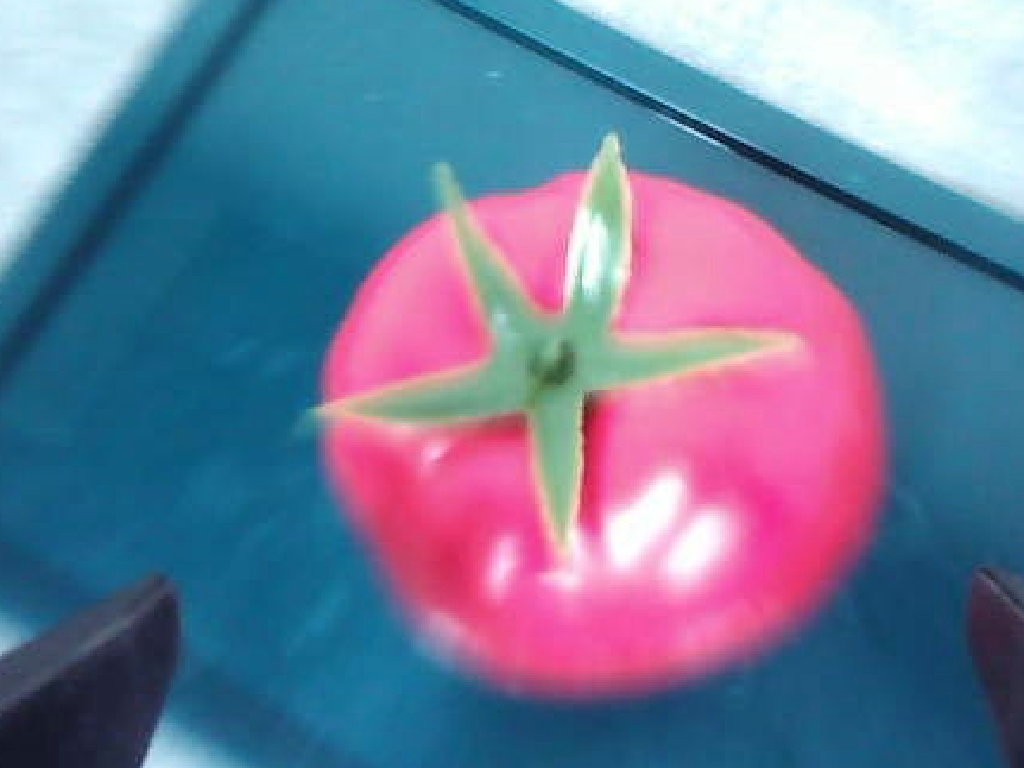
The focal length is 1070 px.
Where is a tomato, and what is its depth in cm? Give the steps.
Pixel: (604, 405)
Opposite edges: (370, 273), (826, 596)
Size in the image = sqrt((826 - 370)^2 + (596 - 273)^2) = 559 px
True size: about 7.8 cm
Distance from the camera = focal length * true size / size in the image = 1070 * 7.8 / 559 = 14.9 cm
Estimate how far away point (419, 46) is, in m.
0.223
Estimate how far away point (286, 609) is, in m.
0.197
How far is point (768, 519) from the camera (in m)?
0.134
